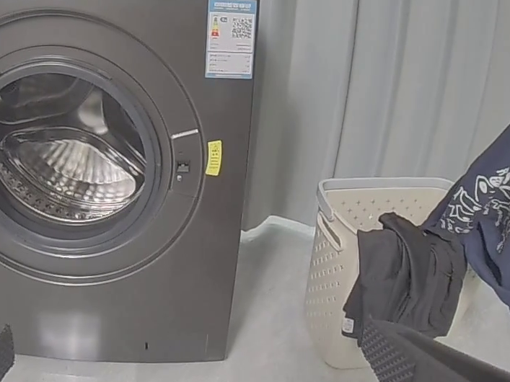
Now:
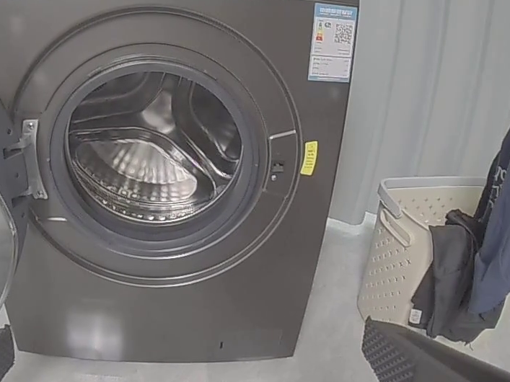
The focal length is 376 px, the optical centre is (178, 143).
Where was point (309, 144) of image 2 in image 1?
[212, 143]
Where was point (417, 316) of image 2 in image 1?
[349, 324]
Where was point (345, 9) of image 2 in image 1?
[243, 2]
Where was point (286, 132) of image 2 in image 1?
[187, 132]
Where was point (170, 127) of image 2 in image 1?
[105, 128]
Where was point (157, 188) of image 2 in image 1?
[93, 187]
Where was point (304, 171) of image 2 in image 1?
[210, 171]
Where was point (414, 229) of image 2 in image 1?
[344, 233]
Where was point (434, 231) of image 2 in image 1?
[362, 236]
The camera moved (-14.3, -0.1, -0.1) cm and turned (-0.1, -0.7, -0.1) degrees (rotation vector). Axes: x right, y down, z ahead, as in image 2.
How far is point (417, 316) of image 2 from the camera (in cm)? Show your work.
In image 1: (349, 324)
Lens distortion: too large to triangulate
Depth by eye: about 61.1 cm
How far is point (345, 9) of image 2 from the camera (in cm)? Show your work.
In image 1: (243, 2)
Lens distortion: too large to triangulate
Depth by eye: about 49.2 cm
